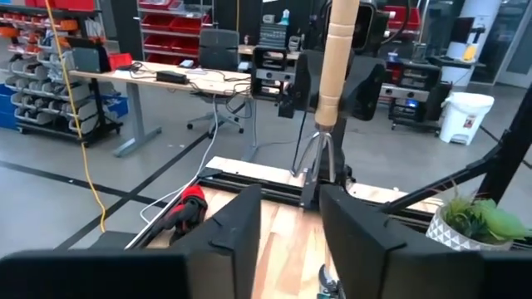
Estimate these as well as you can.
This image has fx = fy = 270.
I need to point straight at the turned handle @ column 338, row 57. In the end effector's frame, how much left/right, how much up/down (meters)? Right: 0.038 m and up: 0.053 m
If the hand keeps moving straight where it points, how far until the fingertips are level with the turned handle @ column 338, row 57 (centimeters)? Approx. 9.7 cm
